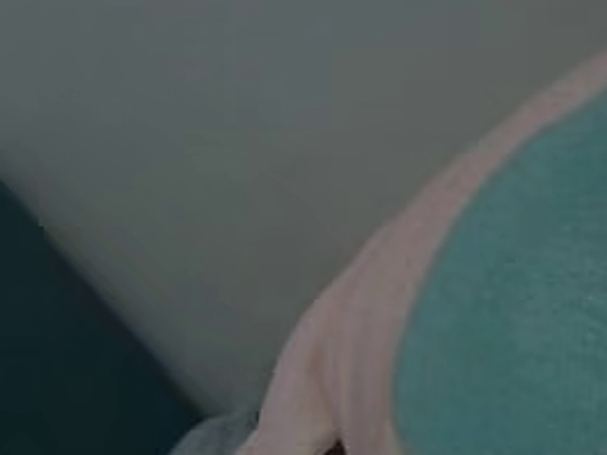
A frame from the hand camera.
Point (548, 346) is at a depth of 0.059 metres.
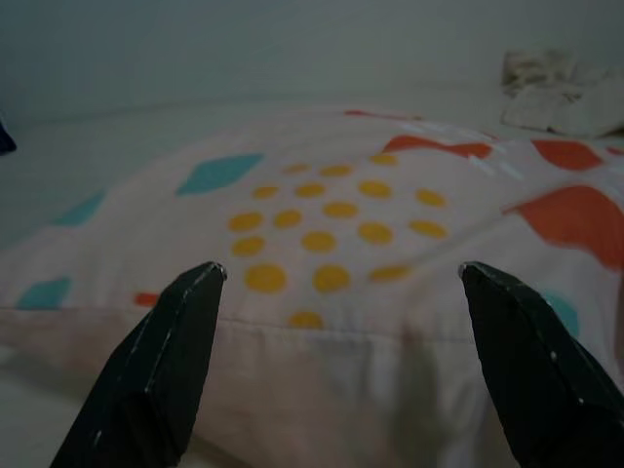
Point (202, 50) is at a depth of 0.843 metres.
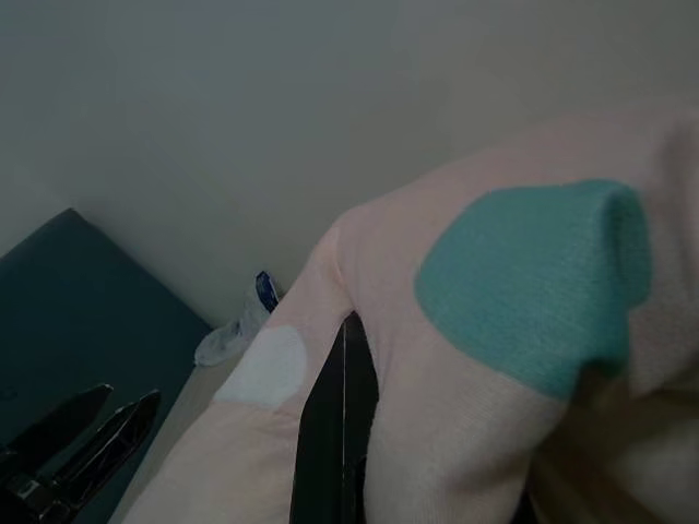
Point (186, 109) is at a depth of 0.819 metres.
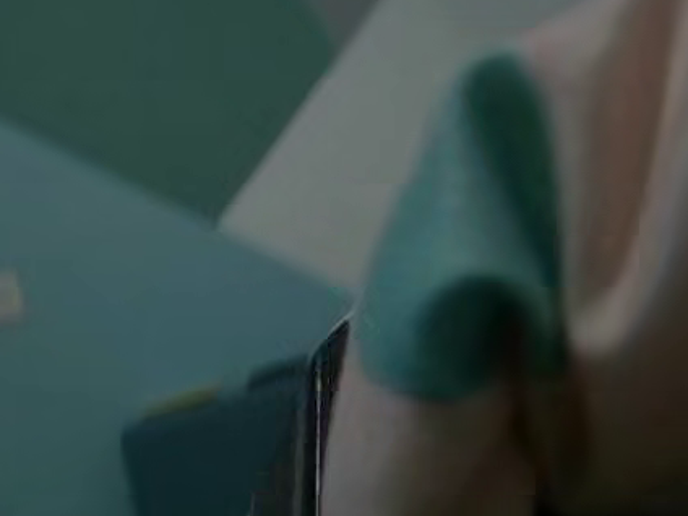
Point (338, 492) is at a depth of 0.065 metres.
